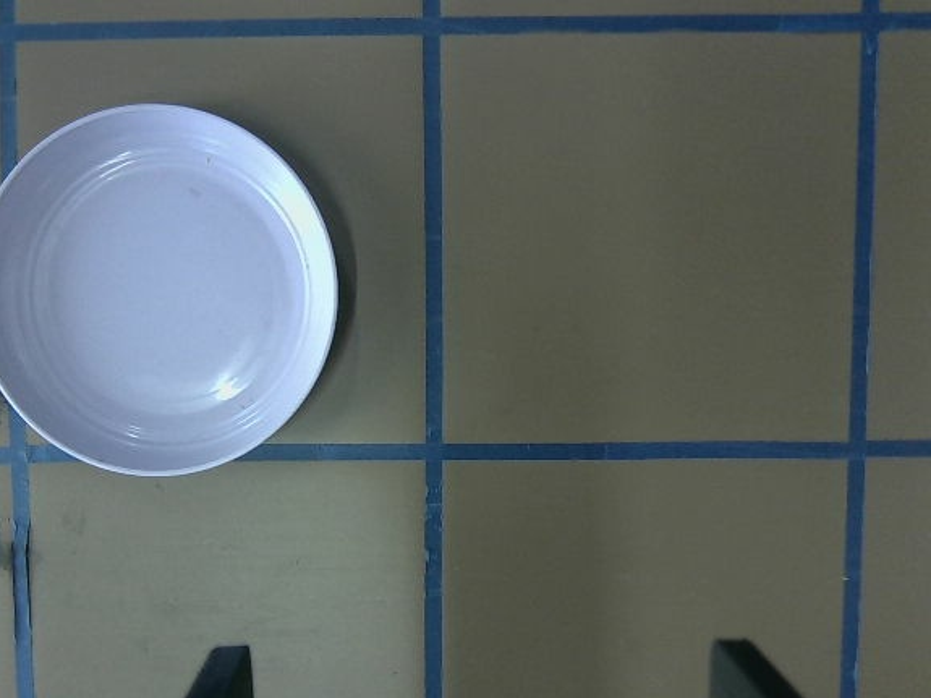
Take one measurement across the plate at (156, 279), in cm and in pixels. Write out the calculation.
True size ~ 19.5 cm
Edge pixels: (153, 106), (153, 473)
Size in pixels = 473 - 106 = 367 px
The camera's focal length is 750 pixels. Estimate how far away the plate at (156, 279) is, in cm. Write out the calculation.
Distance = focal length * true size / size in pixels = 750 * 19.5 / 367 = 39.9 cm
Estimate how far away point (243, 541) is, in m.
0.43
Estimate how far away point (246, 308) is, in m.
0.42
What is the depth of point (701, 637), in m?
0.43
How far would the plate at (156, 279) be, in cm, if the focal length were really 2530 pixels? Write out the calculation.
Distance = focal length * true size / size in pixels = 2530 * 19.5 / 367 = 134.4 cm
